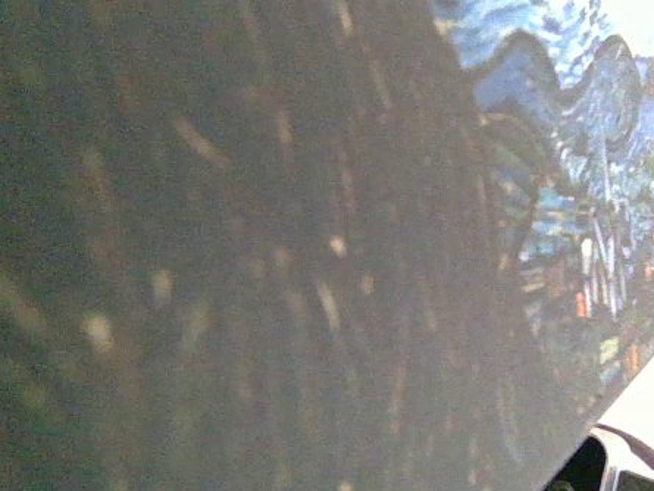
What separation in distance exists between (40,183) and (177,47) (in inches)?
0.52

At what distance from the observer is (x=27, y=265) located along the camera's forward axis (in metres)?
0.03

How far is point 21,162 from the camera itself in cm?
3.4

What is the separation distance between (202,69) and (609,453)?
17.8 cm

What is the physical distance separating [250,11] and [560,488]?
7.29 inches

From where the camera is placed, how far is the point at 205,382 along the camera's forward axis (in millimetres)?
40

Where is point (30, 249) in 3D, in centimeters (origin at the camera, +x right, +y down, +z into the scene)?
(-1.7, 0.0, 3.4)

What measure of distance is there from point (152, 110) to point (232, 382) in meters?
0.02

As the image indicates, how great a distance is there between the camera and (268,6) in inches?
1.77

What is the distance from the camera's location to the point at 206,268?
40 millimetres

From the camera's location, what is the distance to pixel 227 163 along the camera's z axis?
4.2cm

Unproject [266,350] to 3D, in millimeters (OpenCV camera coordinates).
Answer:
(-4, 8, 43)

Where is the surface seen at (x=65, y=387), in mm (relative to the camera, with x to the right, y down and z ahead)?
(-16, 8, 34)

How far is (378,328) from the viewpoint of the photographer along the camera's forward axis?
0.05 m

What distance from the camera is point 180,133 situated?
40 millimetres

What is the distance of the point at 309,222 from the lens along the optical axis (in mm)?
46
